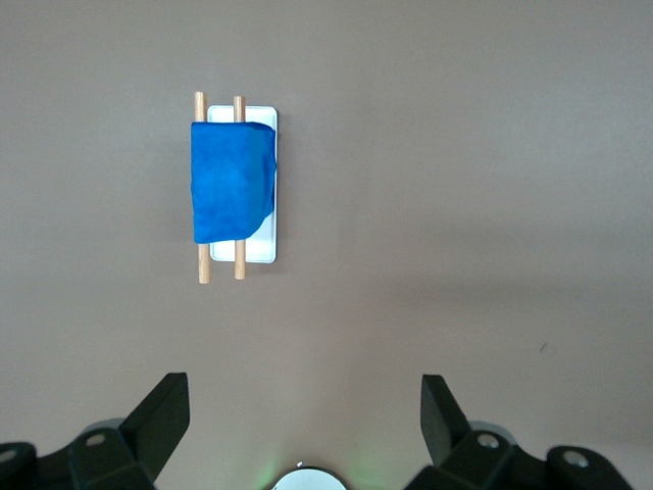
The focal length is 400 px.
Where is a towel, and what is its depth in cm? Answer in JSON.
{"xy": [232, 153], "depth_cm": 49.8}
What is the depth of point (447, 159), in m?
0.61
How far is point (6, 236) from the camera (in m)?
0.66
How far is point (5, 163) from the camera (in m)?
0.64
